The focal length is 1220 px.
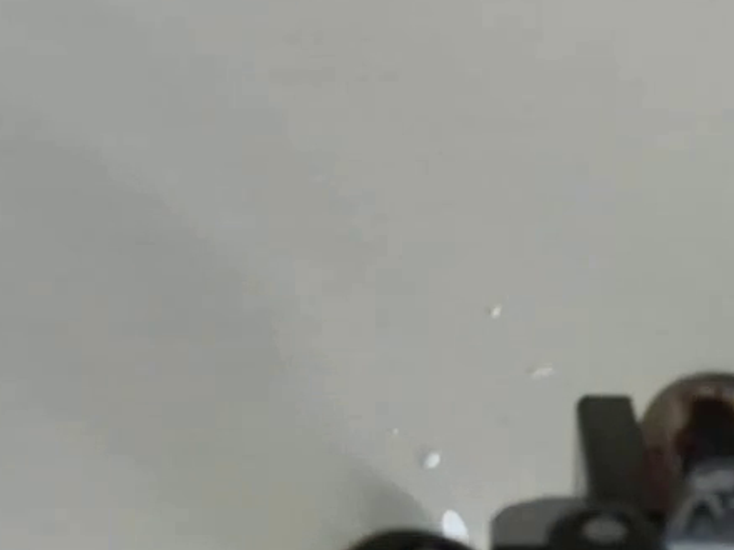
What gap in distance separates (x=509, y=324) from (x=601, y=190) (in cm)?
3.8

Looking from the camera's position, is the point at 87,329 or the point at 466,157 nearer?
the point at 466,157

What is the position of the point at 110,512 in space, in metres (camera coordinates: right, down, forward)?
(-0.066, 0.062, 0.322)

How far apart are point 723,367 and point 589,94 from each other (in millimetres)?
71

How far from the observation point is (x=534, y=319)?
0.287m

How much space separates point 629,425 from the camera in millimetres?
149

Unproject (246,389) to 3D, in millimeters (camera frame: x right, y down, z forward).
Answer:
(-30, 29, 312)

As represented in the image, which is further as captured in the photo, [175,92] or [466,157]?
[175,92]

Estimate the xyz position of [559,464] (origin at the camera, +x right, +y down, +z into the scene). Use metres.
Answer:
(0.045, 0.044, 0.282)

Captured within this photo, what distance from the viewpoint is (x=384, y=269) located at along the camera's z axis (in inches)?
11.86

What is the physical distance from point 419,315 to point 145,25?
0.107m

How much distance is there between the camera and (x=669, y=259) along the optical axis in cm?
27.7

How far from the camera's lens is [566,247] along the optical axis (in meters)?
0.286

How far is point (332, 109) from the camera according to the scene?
310 millimetres

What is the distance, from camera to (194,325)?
0.318 m

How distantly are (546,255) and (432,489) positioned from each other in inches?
2.46

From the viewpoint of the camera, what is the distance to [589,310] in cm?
28.2

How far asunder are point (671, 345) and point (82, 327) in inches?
6.05

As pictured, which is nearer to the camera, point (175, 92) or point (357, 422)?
point (357, 422)

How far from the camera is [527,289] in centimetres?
28.8

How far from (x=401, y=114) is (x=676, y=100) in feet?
0.219
